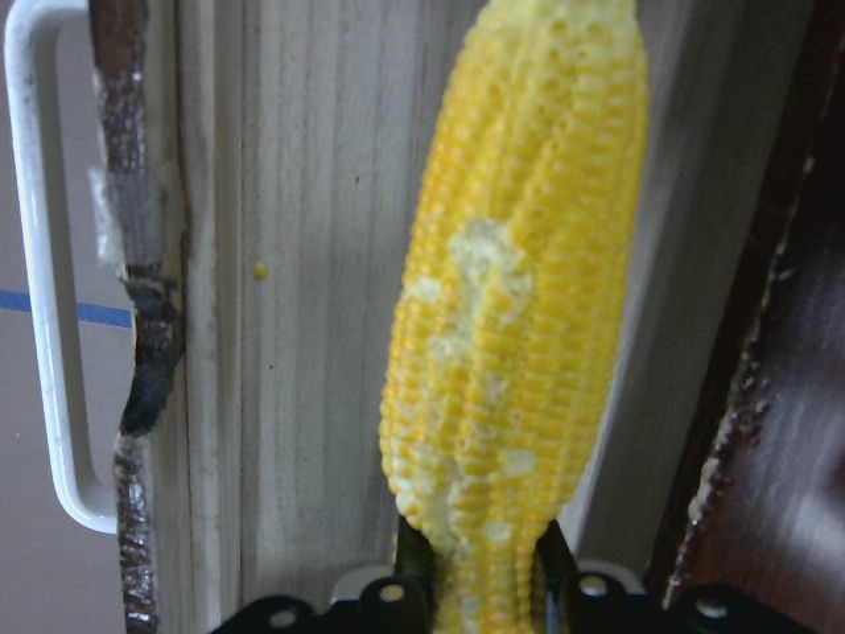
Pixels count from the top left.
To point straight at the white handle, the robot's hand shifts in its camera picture up.
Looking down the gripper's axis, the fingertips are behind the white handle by 0.006 m.
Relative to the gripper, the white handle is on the left.
